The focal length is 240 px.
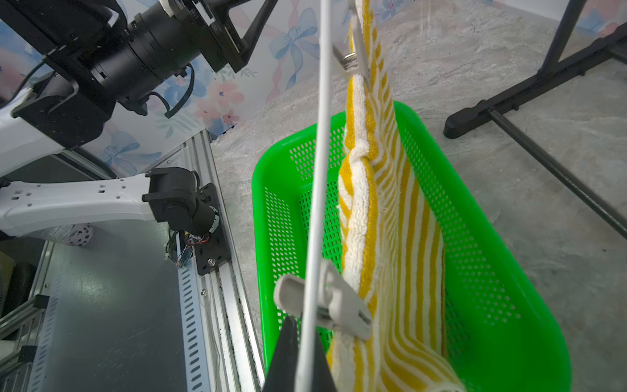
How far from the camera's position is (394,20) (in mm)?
633

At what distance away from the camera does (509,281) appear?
0.233 metres

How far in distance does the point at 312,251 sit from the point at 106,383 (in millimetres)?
581

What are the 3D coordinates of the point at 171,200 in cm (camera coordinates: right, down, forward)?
(-22.9, 0.6, 38.5)

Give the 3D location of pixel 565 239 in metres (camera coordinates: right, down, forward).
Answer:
(0.307, 0.049, 0.311)

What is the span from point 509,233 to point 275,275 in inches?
12.29

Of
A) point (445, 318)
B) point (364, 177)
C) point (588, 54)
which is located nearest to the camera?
point (364, 177)

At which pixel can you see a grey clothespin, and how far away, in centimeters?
(332, 305), 8.2 centimeters

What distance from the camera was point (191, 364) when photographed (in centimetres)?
39.0

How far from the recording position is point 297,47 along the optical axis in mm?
658

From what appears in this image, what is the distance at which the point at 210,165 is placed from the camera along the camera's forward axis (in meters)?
0.607

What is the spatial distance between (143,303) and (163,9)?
1.592 feet

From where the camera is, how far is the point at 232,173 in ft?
1.880

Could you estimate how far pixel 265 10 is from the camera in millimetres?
246

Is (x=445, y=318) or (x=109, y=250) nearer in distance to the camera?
(x=445, y=318)

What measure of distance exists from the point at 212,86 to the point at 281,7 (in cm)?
25.0

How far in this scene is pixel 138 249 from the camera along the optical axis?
21.89 inches

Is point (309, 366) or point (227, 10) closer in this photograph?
point (309, 366)
